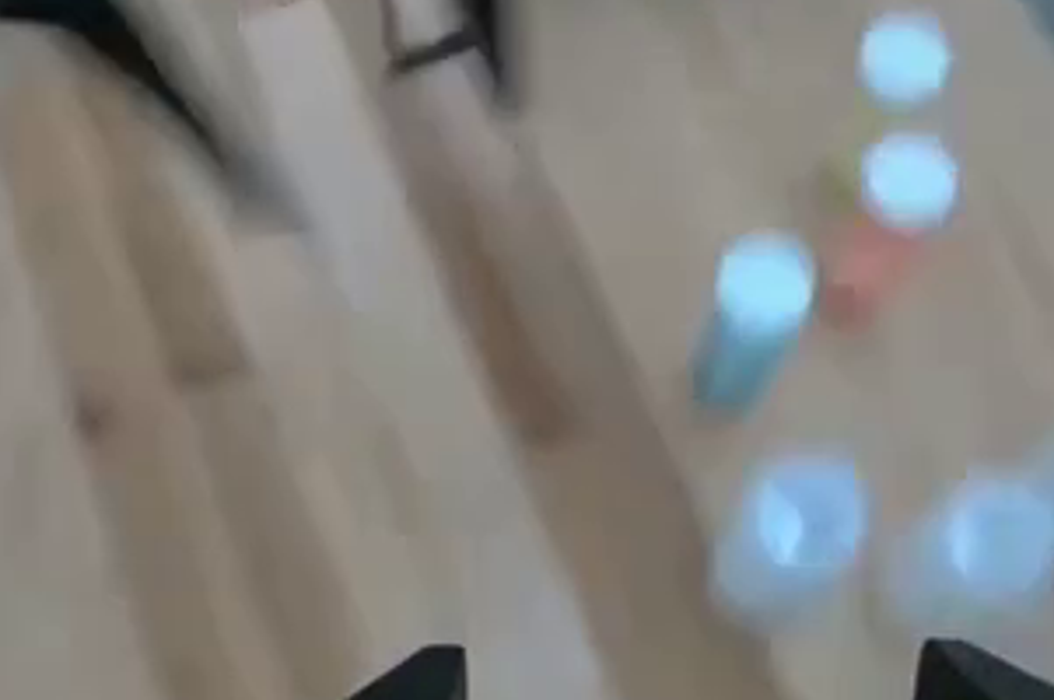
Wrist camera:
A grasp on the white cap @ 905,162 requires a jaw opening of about 27 mm.
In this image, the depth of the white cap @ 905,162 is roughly 323 mm.
